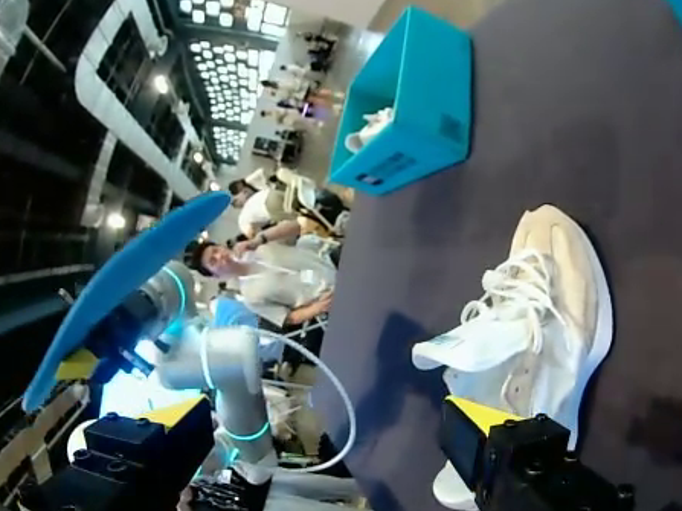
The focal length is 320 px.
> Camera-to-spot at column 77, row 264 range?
5.22 meters.
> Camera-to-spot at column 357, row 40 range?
5.23 meters.
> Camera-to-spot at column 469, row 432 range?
0.08 meters.
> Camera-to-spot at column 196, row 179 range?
7.67 meters.
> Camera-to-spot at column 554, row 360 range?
0.20 meters.
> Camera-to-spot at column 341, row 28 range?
5.52 meters.
